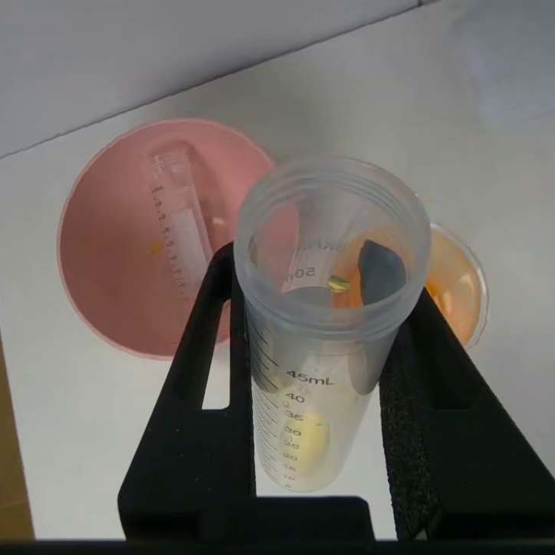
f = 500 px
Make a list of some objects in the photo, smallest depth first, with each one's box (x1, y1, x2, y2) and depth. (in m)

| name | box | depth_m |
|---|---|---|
| clear graduated tube | [149, 144, 212, 302] | 0.332 |
| pink bowl | [58, 119, 273, 359] | 0.346 |

